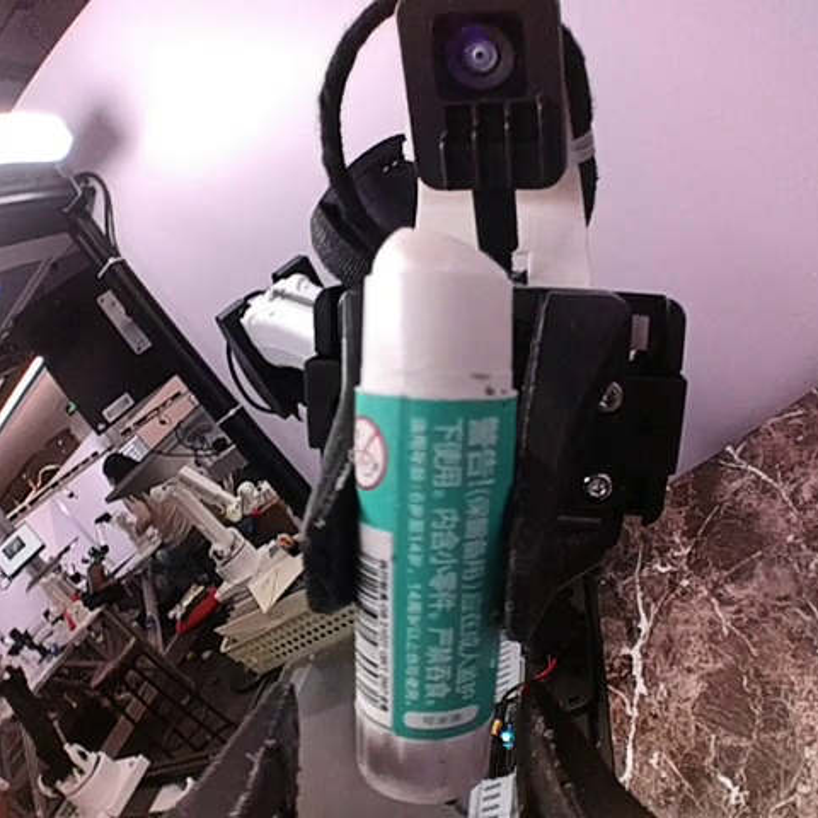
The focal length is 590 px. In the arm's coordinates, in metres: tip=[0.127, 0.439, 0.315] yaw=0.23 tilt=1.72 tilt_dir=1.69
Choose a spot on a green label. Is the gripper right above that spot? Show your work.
Green label: at (432, 546)
Spot straight below the gripper: (407, 706)
Error right in the picture ≈ 0.025 m
Error up in the picture ≈ -0.008 m (measured parallel to the ground, though from here the point appears above the landing spot)
Picture right, in the arm's axes = (cos(yaw), sin(yaw)) = (cos(0.23), sin(0.23)) = (0.974, 0.228)
Picture up, in the arm's axes = (-sin(yaw), cos(yaw)) = (-0.228, 0.974)
Move = error right · picture right + error up · picture up = 0.025 · (0.974, 0.228) + (-0.008) · (-0.228, 0.974) = (0.026, -0.002) m
Target = tip + move = (0.127, 0.439) + (0.026, -0.002) = (0.153, 0.437) m
Length of the move = √(0.026² + (-0.002)²) = 0.026 m
Lined up (within 0.02 m)? 0.026 ≥ 0.02, so no
